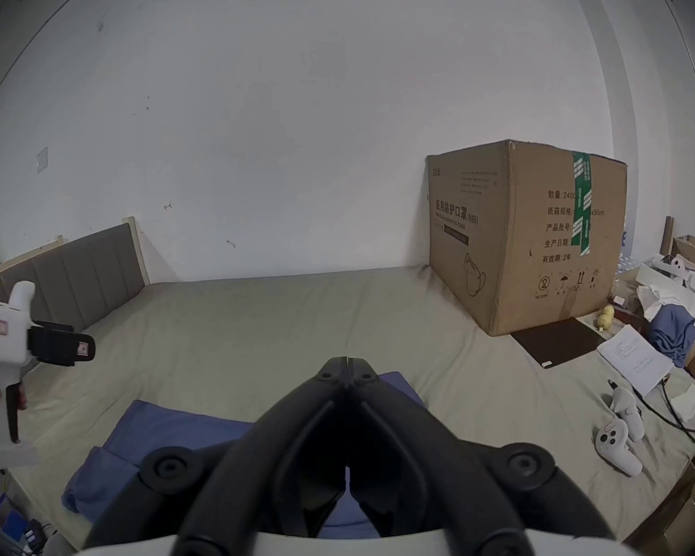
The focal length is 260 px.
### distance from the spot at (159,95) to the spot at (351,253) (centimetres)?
129.0cm.

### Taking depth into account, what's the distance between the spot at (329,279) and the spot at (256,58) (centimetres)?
106.1cm.

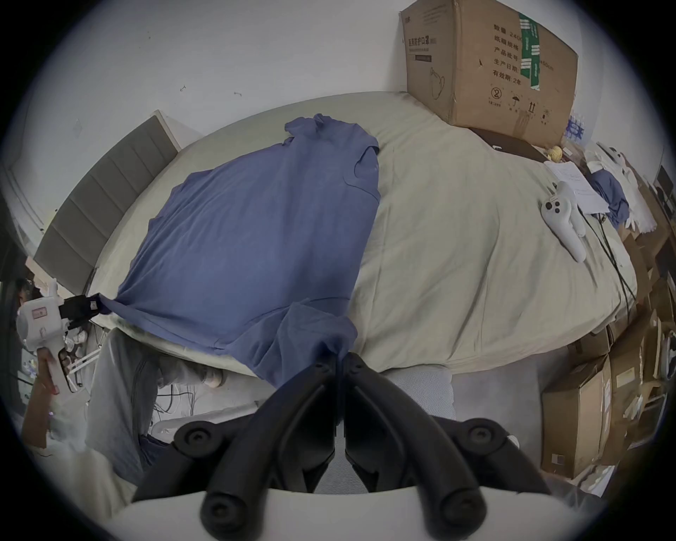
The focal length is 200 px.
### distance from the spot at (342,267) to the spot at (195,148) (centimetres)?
116.3cm.

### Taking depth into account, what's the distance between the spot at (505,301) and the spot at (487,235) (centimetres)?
9.8cm.

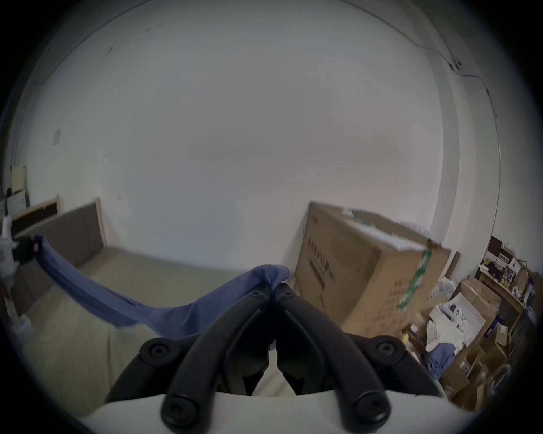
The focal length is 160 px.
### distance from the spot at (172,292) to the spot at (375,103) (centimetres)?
162.0cm.

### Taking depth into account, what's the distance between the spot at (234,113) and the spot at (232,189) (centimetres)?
41.6cm.

